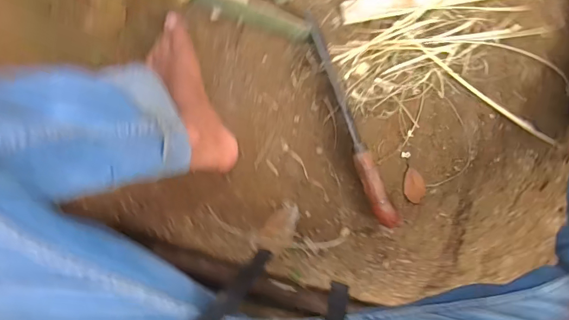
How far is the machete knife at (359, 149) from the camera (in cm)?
60.2
